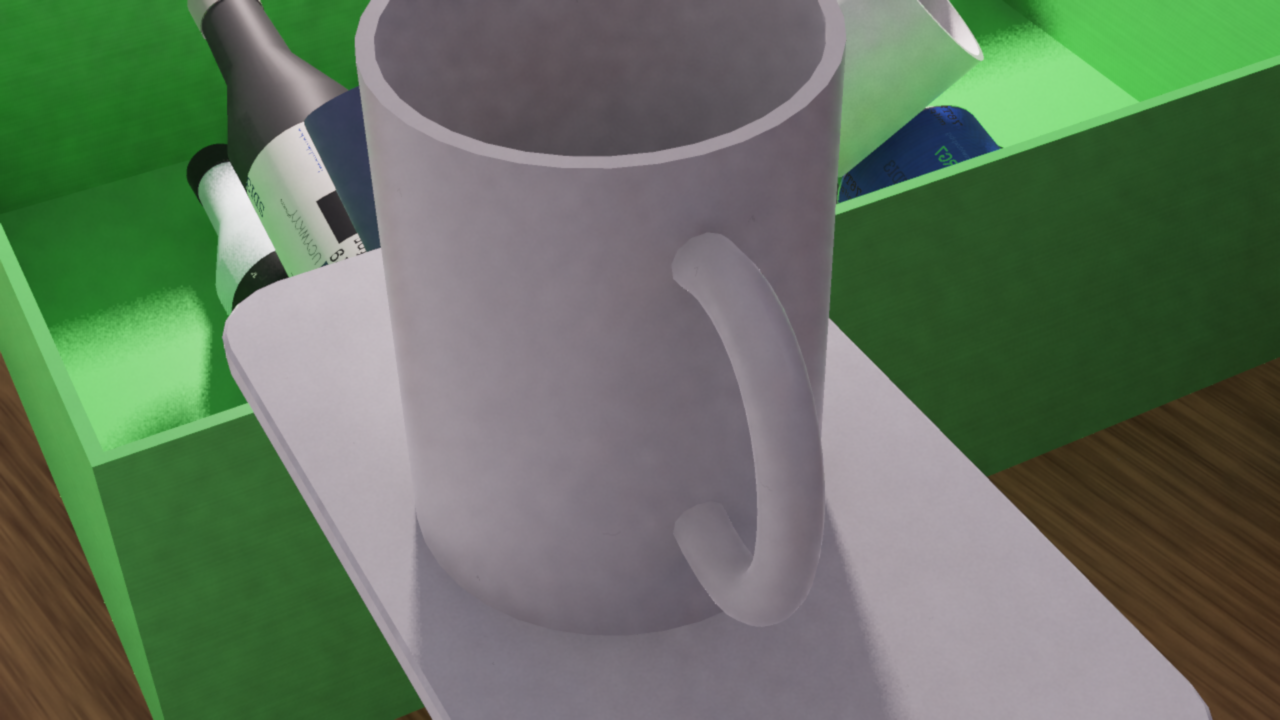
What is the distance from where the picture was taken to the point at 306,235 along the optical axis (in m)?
0.742

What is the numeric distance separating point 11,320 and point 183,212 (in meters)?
0.250

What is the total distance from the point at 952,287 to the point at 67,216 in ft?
1.561

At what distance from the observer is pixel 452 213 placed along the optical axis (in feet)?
0.929

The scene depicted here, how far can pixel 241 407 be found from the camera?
59.4cm

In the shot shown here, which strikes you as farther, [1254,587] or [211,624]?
[1254,587]

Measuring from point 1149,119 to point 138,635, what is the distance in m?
0.416

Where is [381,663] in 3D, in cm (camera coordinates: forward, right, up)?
(69.0, -9.5, -11.1)

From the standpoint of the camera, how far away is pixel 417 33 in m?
0.319

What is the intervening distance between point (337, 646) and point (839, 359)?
13.22 inches

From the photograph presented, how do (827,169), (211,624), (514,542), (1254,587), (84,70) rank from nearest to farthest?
(827,169), (514,542), (211,624), (1254,587), (84,70)

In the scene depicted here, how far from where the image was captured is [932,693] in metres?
0.324

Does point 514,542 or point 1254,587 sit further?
point 1254,587

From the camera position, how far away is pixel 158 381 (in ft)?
2.816

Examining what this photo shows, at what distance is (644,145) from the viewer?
35.6 centimetres

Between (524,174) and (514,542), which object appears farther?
(514,542)

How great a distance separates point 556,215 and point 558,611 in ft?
0.287

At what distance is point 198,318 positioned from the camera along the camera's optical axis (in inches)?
35.13

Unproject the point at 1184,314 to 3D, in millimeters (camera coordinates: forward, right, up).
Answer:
(806, 233, 20)

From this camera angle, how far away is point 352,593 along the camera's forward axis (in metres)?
0.661

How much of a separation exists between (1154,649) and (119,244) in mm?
709

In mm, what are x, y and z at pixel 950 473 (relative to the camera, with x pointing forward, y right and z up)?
(365, 60, -22)

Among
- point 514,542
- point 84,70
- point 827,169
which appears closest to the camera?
point 827,169
